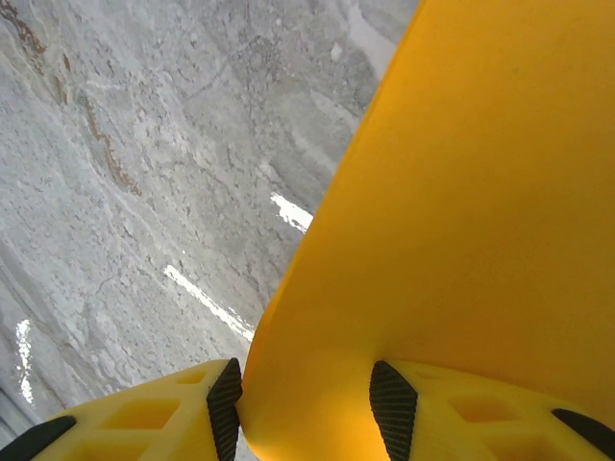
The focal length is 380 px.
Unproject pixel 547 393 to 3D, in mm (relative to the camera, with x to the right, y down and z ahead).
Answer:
(46, 32, 72)

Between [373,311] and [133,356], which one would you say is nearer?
[373,311]

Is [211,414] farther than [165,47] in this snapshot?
No

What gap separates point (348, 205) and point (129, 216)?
3.01 inches

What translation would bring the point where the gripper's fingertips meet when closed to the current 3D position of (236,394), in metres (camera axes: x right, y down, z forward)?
(-0.019, 0.004, -0.002)

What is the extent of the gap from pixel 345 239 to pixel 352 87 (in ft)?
0.10

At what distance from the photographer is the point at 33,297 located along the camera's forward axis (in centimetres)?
16.6

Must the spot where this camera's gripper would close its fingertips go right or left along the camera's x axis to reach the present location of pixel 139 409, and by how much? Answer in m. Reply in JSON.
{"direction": "left", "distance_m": 0.033}

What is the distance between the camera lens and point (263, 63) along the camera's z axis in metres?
0.08

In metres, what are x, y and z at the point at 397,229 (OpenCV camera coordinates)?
(0.018, 0.000, 0.077)

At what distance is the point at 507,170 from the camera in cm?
6.5

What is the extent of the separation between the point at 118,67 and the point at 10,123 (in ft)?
0.21

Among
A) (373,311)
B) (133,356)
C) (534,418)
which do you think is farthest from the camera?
(133,356)

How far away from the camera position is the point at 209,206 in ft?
0.34

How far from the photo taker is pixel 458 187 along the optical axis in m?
0.07

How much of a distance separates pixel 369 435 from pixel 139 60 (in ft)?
0.38

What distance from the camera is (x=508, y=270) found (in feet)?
0.23

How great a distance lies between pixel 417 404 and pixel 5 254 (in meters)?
0.19

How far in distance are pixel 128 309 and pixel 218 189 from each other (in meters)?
0.07

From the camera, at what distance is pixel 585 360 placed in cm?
6.8

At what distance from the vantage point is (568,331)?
68 mm

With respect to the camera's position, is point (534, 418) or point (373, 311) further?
point (373, 311)

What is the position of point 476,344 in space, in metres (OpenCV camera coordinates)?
(0.034, 0.023, 0.076)

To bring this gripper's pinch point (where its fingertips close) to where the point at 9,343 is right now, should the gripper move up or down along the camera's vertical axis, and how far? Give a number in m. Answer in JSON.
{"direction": "down", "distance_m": 0.023}

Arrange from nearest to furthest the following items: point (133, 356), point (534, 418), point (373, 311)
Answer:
1. point (534, 418)
2. point (373, 311)
3. point (133, 356)

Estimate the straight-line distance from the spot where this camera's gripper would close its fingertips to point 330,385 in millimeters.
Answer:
6

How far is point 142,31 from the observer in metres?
0.10
